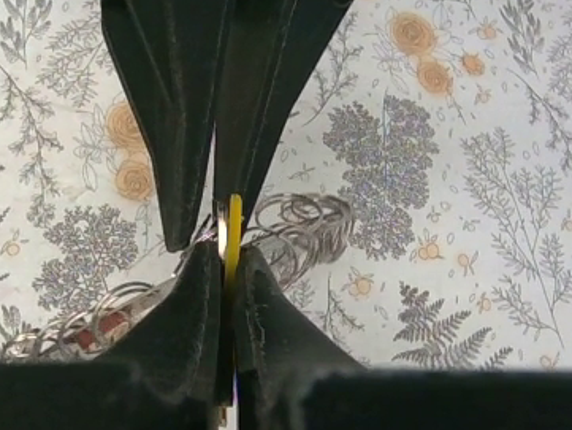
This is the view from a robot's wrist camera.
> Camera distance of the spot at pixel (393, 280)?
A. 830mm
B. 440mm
B.
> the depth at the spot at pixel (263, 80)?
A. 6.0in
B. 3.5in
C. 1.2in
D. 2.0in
A.
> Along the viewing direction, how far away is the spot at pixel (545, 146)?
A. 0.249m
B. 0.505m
B.
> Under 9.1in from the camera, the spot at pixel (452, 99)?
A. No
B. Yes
A.
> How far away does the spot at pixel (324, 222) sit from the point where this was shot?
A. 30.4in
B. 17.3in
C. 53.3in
B.
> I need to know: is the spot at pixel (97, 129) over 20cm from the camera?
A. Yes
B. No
A.
